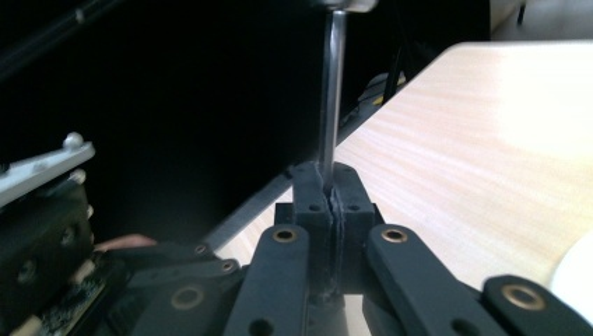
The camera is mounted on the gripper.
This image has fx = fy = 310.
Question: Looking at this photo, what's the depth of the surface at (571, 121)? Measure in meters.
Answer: around 0.295 m

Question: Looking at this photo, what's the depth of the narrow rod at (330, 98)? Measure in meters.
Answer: around 0.086 m

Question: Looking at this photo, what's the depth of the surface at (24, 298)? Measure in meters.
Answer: around 0.107 m

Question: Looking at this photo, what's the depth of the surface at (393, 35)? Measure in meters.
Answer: around 1.316 m

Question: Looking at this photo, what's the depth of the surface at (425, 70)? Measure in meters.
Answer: around 0.488 m

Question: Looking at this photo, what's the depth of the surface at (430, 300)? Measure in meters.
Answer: around 0.052 m

